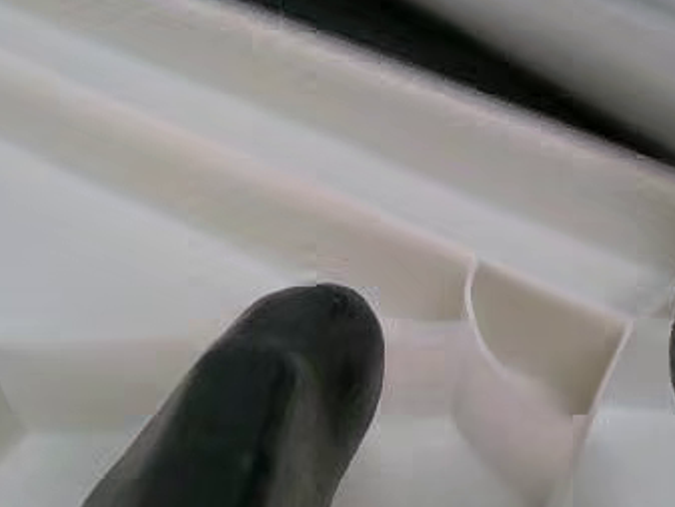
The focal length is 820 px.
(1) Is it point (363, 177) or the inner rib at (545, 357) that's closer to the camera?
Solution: inner rib at (545, 357)
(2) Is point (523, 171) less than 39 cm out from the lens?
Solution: Yes.
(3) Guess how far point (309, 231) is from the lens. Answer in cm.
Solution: 19.8
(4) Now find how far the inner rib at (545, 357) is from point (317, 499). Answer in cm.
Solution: 9.8
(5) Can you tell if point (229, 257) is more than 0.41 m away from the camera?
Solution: No.
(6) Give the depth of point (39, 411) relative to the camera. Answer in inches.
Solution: 6.7
